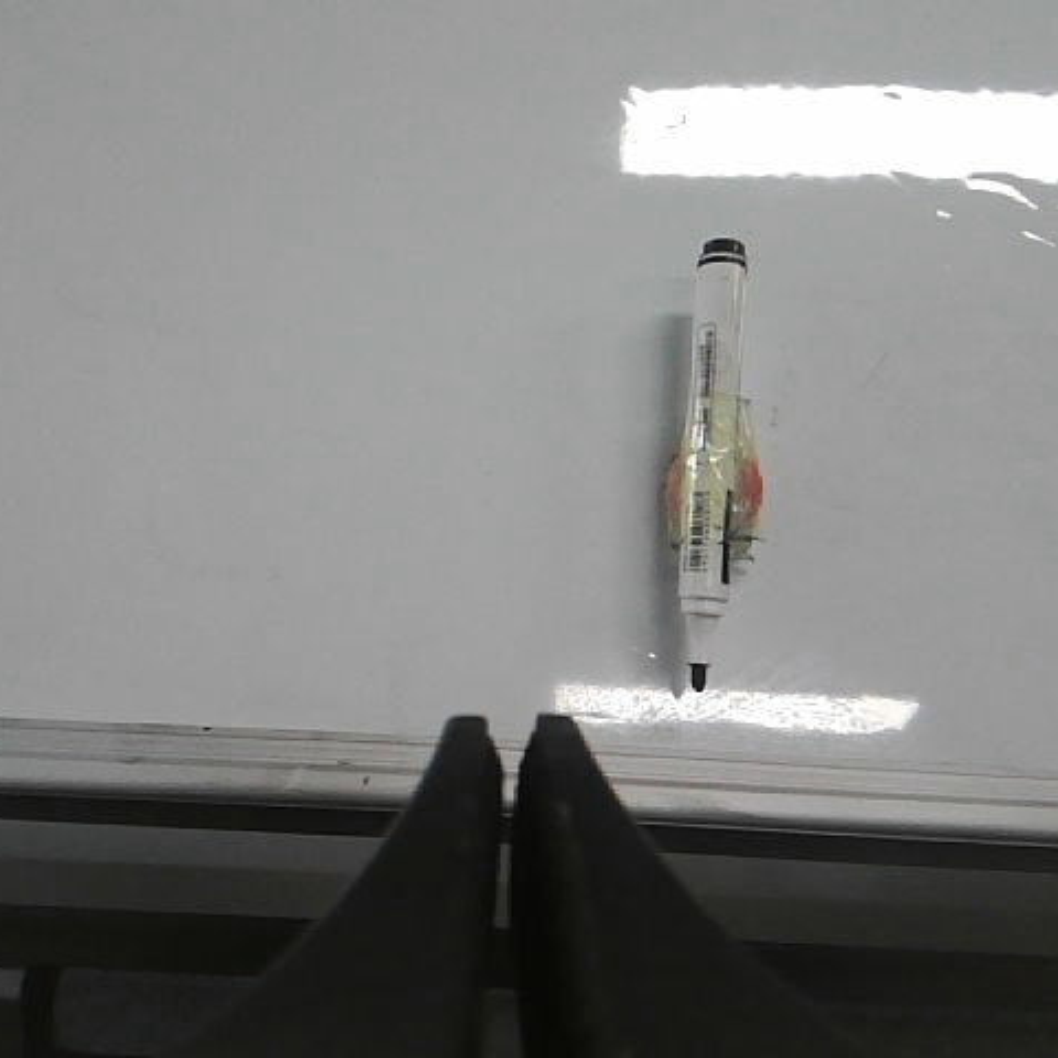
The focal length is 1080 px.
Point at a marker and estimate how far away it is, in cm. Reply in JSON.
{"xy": [721, 276], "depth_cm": 33.2}
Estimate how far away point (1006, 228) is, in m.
0.37
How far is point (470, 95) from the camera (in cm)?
37.9
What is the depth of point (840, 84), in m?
0.39
